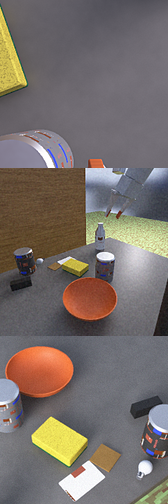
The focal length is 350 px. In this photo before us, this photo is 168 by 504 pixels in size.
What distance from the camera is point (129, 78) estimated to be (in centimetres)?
38.3

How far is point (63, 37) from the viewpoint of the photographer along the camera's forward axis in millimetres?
395

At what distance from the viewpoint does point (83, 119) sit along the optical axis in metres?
0.384

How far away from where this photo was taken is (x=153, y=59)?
38.2 cm

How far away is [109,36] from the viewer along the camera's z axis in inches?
15.31

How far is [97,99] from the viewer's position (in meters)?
0.384
